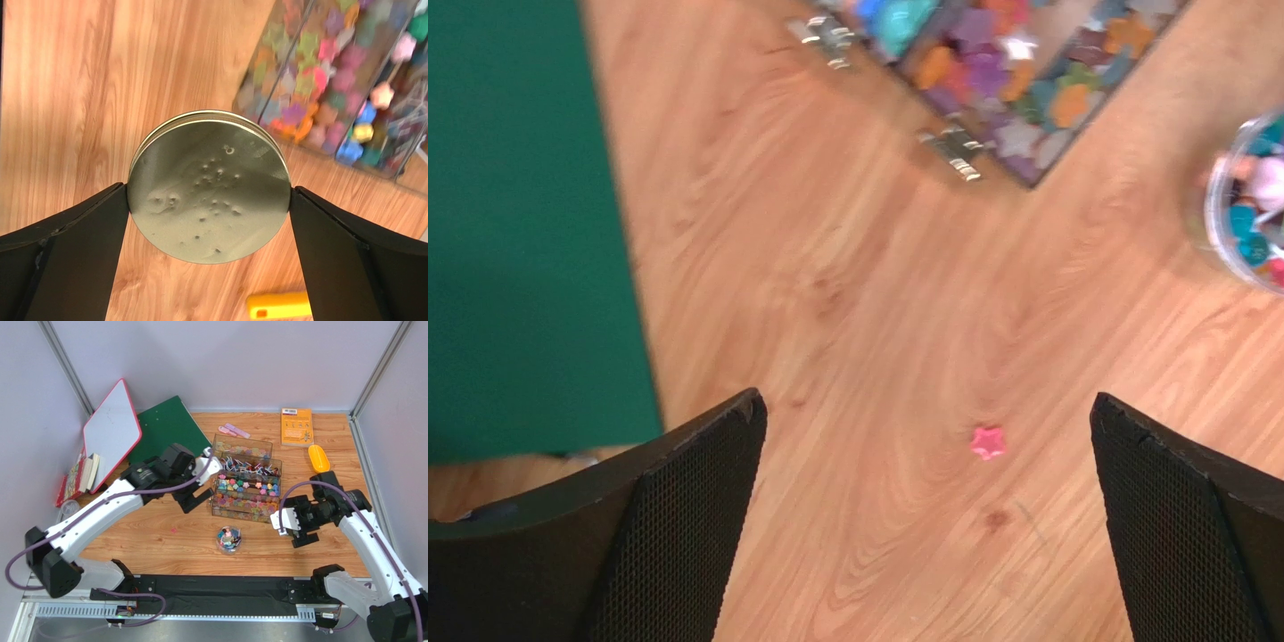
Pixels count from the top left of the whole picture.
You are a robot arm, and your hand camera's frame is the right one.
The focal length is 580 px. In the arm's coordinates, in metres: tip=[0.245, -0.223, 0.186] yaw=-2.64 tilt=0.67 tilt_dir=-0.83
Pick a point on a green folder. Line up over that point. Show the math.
Green folder: at (484, 227)
Where the gripper would land: (989, 289)
Error right in the picture ≈ -0.298 m
Error up in the picture ≈ 0.030 m
Picture right, in the arm's axes = (cos(yaw), sin(yaw)) = (cos(-2.64), sin(-2.64)) = (-0.877, -0.481)
Picture up, in the arm's axes = (-sin(yaw), cos(yaw)) = (0.481, -0.877)
Move = error right · picture right + error up · picture up = -0.298 · (-0.877, -0.481) + 0.030 · (0.481, -0.877) = (0.276, 0.117) m
Target = tip + move = (0.245, -0.223) + (0.276, 0.117) = (0.521, -0.106) m
Length of the move = √(0.276² + 0.117²) = 0.300 m
Lined up to begin with (within 0.02 m)? 0.300 ≥ 0.02, so no
